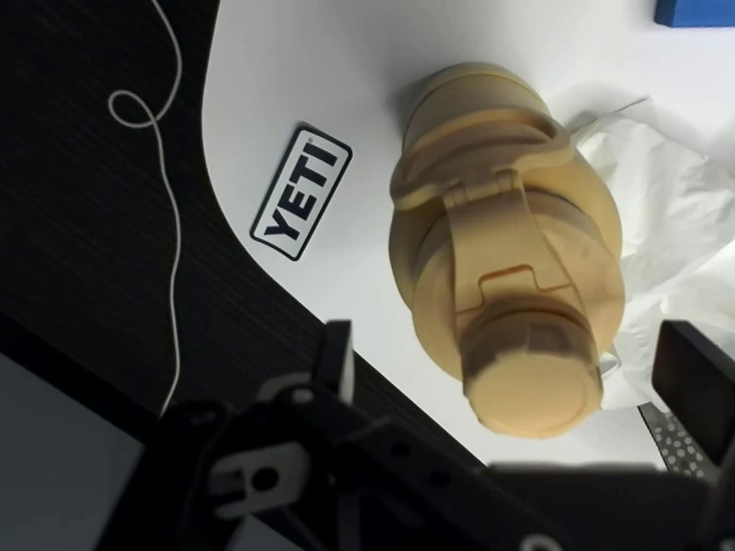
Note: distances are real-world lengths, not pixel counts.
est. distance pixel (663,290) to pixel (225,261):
117.2cm
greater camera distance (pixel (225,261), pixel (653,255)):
Pixel (225,261)
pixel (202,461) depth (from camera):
9.6cm
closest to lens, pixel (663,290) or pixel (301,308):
Pixel (663,290)
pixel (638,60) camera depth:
36.8cm
